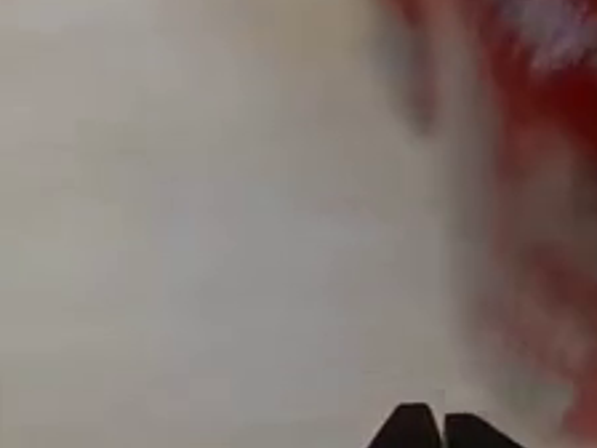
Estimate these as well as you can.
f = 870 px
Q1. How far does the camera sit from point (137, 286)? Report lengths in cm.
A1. about 19.8 centimeters

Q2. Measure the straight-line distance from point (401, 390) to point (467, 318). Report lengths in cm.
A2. about 2.1 centimeters

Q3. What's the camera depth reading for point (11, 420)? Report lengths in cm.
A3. about 18.9 centimeters

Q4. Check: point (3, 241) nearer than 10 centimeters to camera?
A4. no

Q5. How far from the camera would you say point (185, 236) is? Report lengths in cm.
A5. about 20.1 centimeters

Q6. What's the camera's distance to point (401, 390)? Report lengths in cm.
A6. about 17.7 centimeters

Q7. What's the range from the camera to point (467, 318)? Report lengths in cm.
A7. about 18.1 centimeters

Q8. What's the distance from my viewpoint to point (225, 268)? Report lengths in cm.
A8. about 19.6 centimeters

